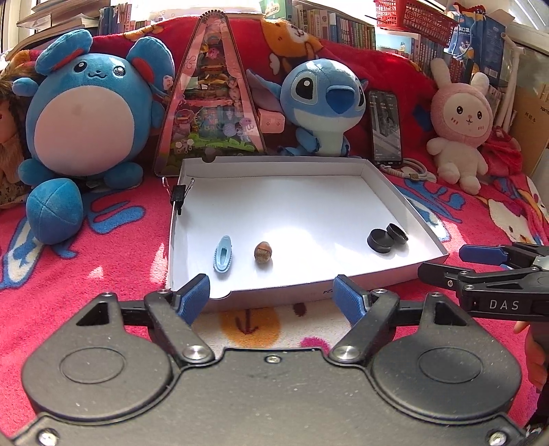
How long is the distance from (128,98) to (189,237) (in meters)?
0.199

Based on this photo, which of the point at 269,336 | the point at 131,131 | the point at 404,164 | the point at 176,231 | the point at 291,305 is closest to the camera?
the point at 269,336

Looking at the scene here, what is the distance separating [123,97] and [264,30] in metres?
0.266

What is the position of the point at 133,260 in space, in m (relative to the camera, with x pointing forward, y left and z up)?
(0.230, 0.141, -0.045)

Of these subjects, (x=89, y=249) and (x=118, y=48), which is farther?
(x=118, y=48)

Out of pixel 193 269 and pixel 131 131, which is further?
pixel 131 131

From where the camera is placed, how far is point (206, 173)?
1.177ft

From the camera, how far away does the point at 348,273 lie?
257mm

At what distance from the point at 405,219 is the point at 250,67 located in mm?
346

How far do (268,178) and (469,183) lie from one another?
0.450m

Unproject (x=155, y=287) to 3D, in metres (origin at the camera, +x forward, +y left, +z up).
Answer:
(0.213, 0.109, -0.066)

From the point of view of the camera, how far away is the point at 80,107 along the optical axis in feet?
0.736

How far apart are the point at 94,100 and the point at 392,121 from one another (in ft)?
1.736

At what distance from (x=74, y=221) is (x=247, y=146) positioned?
10.27 inches

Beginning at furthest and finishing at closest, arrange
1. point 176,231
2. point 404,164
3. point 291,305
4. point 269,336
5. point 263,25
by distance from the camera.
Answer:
1. point 404,164
2. point 263,25
3. point 176,231
4. point 291,305
5. point 269,336

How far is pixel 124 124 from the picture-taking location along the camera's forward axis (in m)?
0.275

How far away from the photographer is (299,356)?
2.28 inches

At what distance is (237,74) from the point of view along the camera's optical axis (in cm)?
29.4

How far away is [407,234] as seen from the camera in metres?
0.319

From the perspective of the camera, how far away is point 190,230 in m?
0.273

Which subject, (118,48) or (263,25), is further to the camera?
(263,25)

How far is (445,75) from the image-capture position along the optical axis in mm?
440

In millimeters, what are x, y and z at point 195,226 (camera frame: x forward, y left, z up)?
(279, 88, -12)
